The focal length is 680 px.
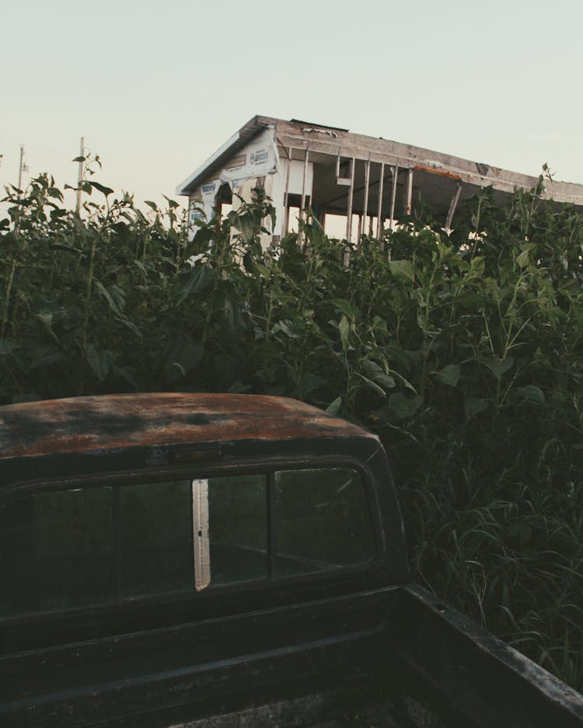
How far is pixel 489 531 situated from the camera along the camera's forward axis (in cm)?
350

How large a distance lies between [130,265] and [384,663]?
9.42 ft

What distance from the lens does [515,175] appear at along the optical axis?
42.0ft

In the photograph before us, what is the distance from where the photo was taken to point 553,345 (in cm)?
388

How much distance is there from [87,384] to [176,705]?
2.10 meters

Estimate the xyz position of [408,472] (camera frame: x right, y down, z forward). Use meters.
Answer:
(0.63, 0.58, 3.67)

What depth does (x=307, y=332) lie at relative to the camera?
3.71m

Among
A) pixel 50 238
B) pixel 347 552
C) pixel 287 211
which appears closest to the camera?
pixel 347 552

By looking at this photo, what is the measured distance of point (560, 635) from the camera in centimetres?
306

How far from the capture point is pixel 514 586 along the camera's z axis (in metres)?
3.33

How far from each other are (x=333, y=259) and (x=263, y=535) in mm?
3207

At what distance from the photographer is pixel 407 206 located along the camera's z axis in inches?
394

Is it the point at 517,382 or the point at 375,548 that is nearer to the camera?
the point at 375,548

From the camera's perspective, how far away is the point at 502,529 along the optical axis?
3361 millimetres

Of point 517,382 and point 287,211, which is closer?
point 517,382

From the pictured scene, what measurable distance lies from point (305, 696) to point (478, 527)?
1.57 m

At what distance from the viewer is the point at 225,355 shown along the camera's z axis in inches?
150

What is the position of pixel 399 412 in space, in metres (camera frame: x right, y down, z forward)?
(0.57, 0.26, 3.57)

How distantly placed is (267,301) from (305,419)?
6.20 ft

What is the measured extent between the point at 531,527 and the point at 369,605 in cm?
151

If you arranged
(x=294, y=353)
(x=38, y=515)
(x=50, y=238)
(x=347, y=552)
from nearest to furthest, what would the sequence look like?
(x=38, y=515) < (x=347, y=552) < (x=294, y=353) < (x=50, y=238)

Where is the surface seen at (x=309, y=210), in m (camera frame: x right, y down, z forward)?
(0.12, -1.03, 4.56)
